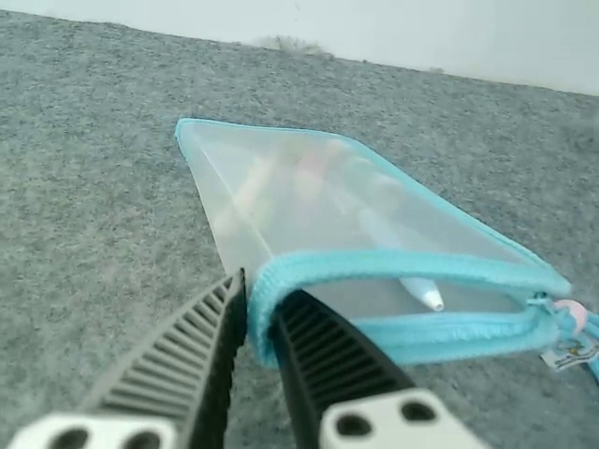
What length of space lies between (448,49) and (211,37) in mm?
220

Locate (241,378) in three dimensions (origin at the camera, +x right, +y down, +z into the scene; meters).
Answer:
(-0.026, 0.070, 0.193)

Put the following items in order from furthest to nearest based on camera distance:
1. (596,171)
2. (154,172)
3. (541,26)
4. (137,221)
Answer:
1. (541,26)
2. (596,171)
3. (154,172)
4. (137,221)

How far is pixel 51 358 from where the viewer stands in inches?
7.34

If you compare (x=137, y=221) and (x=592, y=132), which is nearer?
(x=137, y=221)

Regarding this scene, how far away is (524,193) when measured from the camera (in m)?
0.320

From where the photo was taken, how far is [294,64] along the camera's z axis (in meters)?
0.376

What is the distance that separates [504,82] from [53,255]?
0.423 m

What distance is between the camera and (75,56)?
325 mm

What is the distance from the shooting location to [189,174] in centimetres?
26.9

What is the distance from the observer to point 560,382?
21.7 centimetres

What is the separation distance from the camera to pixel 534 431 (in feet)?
0.652

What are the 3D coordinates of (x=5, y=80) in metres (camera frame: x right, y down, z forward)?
(-0.205, -0.100, 0.294)

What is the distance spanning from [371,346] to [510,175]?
0.285 metres

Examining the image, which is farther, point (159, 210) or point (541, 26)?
point (541, 26)

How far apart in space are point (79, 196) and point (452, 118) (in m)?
0.298

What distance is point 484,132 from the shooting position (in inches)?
14.31

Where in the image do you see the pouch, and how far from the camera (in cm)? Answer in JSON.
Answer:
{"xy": [328, 205], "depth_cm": 24.6}
